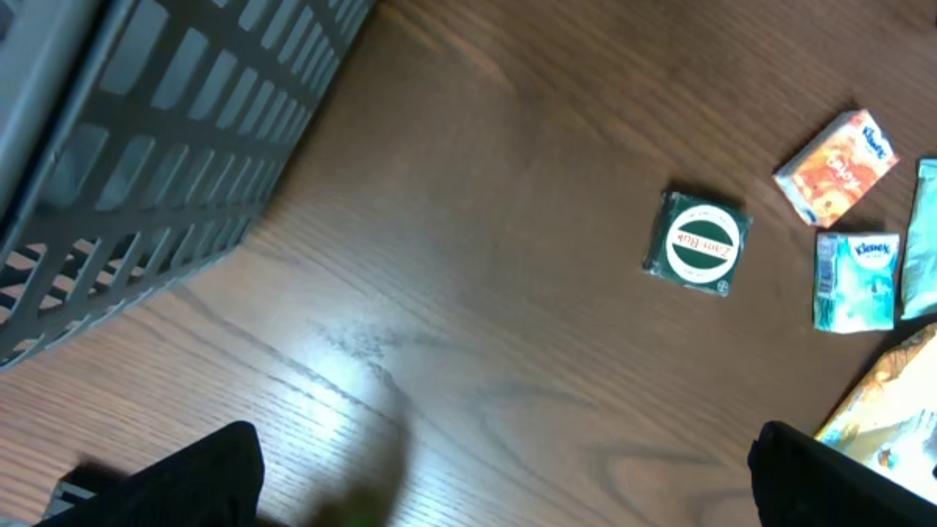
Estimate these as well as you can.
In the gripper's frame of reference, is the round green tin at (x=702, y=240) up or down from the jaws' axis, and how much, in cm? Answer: down 6.7 centimetres
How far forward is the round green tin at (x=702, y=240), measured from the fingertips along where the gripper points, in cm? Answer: about 26.8 centimetres
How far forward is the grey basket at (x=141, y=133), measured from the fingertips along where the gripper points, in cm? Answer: about 8.4 centimetres
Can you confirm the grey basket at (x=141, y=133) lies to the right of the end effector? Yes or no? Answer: no
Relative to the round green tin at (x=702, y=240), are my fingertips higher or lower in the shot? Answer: lower
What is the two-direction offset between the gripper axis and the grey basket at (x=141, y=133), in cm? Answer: left 10.9 centimetres, then up 4.4 centimetres
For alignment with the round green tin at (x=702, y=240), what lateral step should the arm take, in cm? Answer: right 14.4 centimetres
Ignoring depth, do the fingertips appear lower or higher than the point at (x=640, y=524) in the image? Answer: higher
